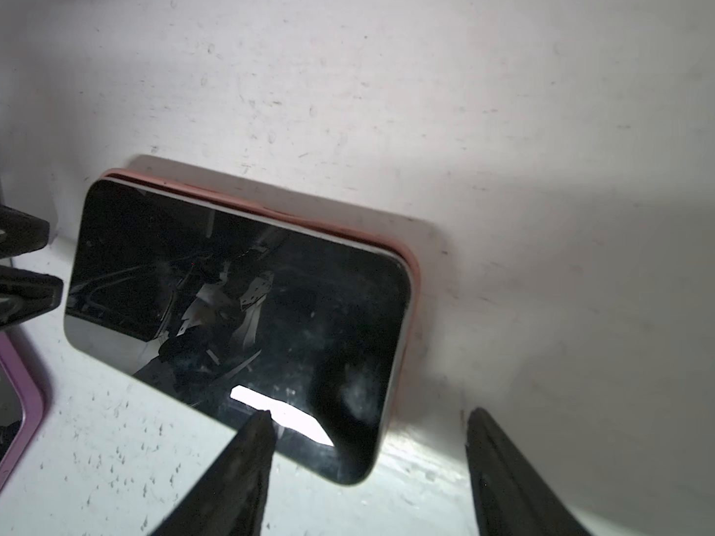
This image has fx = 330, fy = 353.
which direction does the pink phone case near (x=30, y=395) have to move sideways to be centered in the pic?
Answer:
right
Would the gripper fingertips undershoot the pink phone case near (x=30, y=395) given a forward move of 2 centimeters?
Answer:
yes
